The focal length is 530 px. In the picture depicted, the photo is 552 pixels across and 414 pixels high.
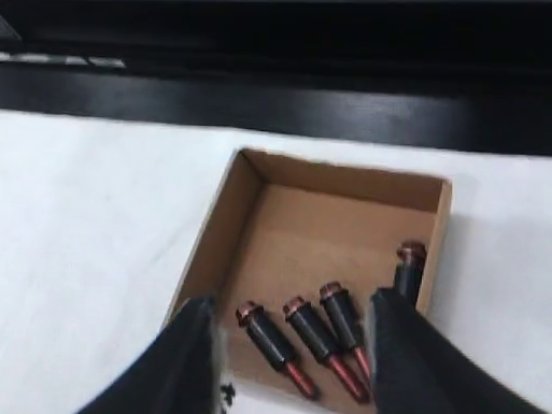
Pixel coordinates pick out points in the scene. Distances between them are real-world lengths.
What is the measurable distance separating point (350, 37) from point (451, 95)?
0.319 feet

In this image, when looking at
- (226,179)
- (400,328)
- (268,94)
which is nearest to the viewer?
(400,328)

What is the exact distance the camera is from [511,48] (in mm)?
399

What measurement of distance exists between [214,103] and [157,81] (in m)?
0.07

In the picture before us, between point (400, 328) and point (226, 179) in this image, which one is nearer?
point (400, 328)

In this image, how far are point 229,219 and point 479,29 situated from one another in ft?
0.78

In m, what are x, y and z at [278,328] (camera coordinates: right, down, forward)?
(0.002, 0.082, 0.361)

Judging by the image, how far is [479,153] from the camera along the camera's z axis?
38.5 centimetres

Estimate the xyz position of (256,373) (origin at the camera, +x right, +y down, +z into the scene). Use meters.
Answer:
(-0.013, 0.110, 0.357)

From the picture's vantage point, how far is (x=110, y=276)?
1.343 feet

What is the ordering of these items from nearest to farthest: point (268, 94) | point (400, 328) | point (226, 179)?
point (400, 328)
point (226, 179)
point (268, 94)

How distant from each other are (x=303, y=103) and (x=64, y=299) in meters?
0.24

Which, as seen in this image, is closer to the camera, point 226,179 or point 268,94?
point 226,179

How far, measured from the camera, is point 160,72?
50.0cm

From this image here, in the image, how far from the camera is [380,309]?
0.11 metres

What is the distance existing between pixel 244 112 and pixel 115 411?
0.39m

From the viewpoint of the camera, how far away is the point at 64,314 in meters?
0.41

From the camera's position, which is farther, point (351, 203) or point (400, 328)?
point (351, 203)

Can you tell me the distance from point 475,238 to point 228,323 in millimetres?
179

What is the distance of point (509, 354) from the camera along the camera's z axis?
0.32 metres

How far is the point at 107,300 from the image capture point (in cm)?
40.1

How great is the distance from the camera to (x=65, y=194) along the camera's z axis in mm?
453

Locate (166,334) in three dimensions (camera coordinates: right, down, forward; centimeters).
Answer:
(-2.1, 2.4, 10.2)
